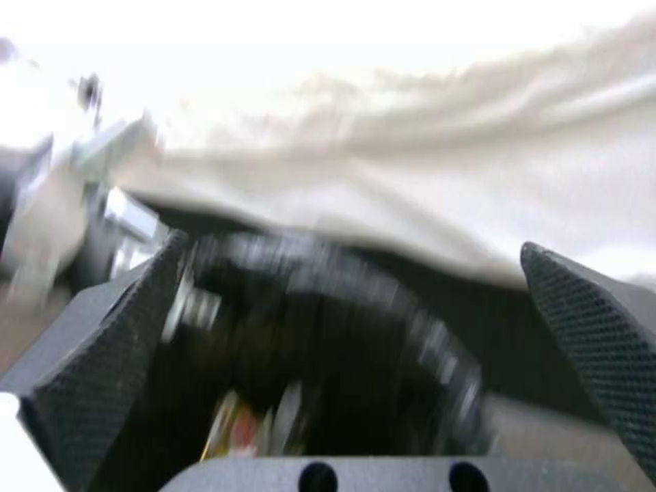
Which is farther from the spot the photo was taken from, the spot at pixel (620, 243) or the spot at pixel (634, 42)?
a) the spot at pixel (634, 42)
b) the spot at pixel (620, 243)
b)
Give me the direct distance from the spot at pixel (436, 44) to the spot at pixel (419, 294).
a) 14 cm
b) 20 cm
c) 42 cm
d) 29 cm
b)
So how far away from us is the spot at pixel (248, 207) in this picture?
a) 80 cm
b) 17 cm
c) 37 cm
c)
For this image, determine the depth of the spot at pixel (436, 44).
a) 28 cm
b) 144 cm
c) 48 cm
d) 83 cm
a)
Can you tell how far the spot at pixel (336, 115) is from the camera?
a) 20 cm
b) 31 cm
b)
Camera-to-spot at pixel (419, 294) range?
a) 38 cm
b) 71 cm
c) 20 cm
a)
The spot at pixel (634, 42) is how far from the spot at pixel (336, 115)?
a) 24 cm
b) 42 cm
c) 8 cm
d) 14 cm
a)
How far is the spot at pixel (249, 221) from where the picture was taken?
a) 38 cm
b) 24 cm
a)
